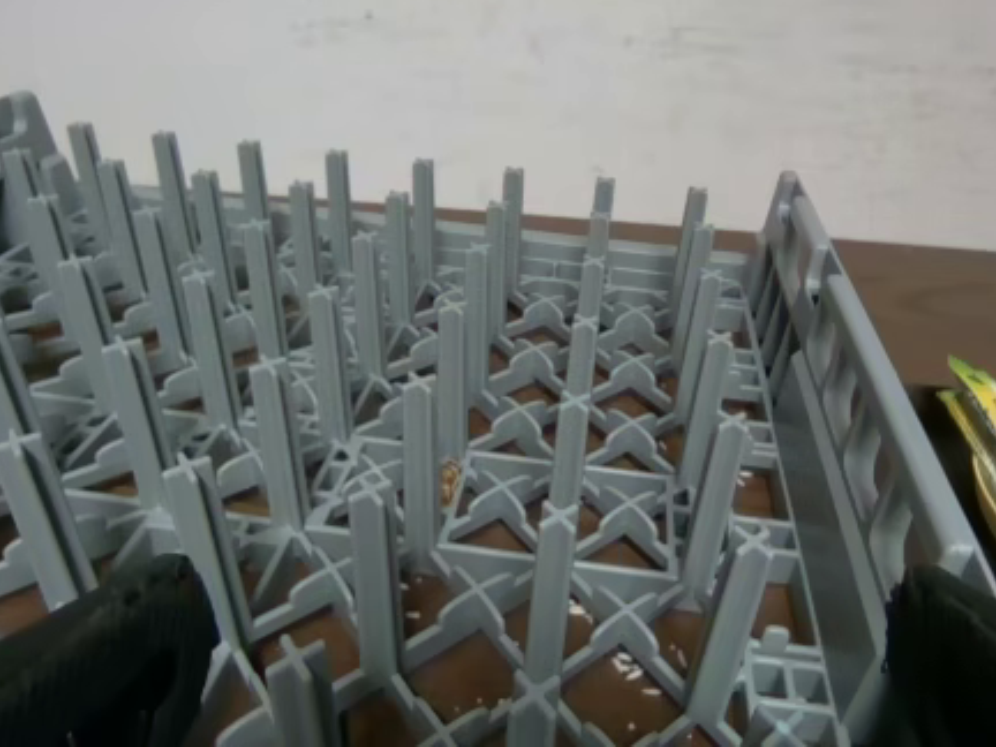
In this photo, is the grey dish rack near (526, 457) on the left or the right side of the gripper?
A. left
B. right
A
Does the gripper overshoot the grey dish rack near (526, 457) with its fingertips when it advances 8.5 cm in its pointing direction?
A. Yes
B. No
B
